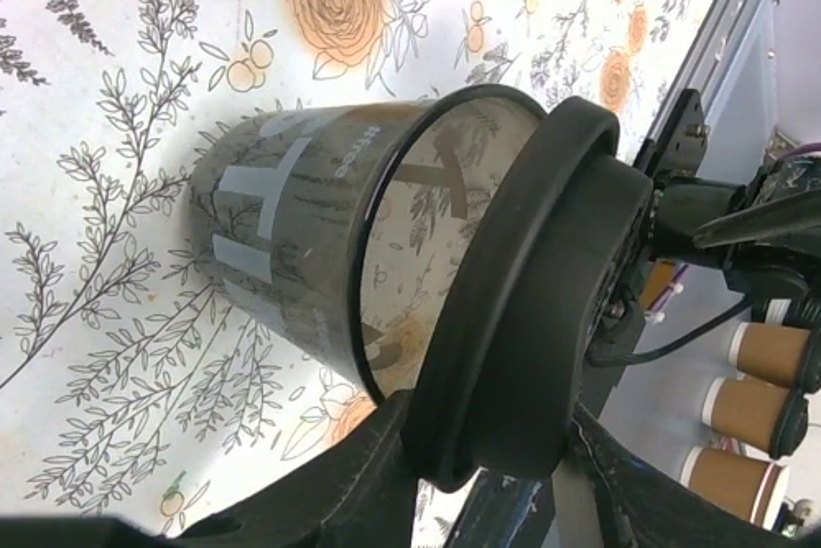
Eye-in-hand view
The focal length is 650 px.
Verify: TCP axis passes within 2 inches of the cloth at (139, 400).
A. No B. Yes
A.
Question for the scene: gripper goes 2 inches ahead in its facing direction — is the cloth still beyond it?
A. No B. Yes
A.
